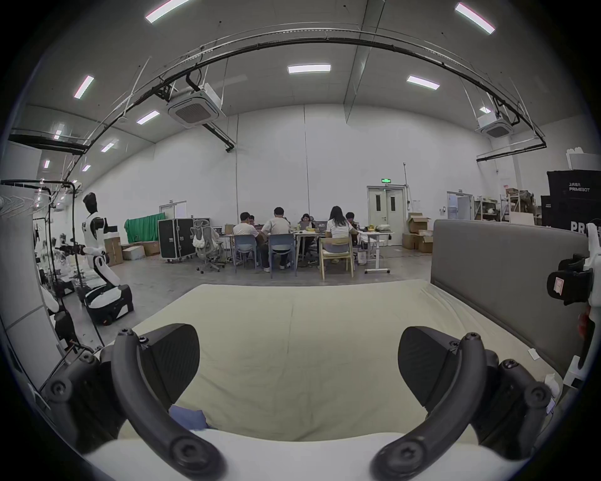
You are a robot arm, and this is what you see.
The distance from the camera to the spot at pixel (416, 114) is 518.0 centimetres.
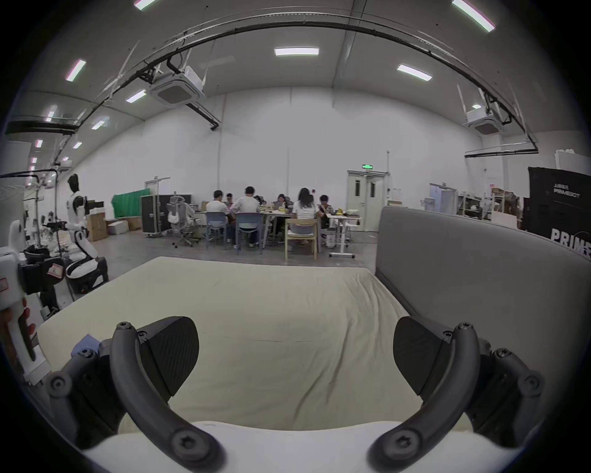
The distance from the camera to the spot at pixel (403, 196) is 583.3 centimetres.
